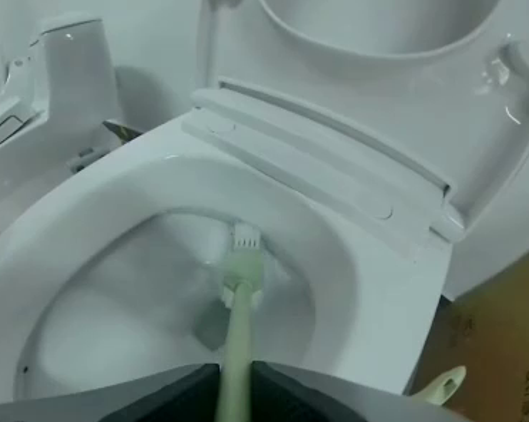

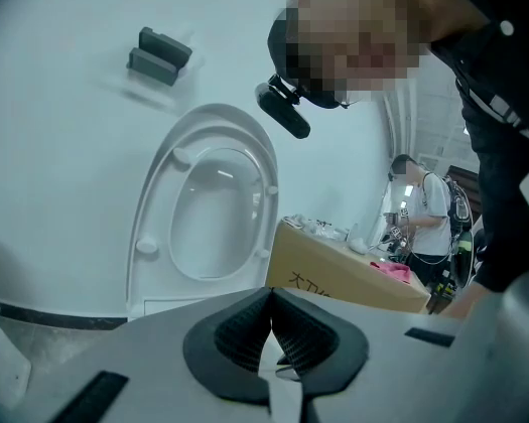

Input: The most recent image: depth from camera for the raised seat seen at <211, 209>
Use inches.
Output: 16.2 in
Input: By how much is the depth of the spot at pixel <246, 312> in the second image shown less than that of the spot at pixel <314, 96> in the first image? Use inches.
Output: 6.0 in
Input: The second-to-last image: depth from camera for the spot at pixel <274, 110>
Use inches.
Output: 10.2 in
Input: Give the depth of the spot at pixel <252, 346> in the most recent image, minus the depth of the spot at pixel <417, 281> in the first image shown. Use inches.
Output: -3.1 in
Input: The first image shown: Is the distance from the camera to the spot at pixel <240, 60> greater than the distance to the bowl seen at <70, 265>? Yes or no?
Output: Yes
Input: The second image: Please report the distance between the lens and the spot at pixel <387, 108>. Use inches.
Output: 73.9 in
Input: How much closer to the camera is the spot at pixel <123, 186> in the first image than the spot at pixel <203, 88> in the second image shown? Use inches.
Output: 9.8 in
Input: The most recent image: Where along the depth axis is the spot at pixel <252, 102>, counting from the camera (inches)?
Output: 24.0 in
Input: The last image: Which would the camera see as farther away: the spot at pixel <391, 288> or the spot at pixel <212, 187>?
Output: The spot at pixel <391, 288>
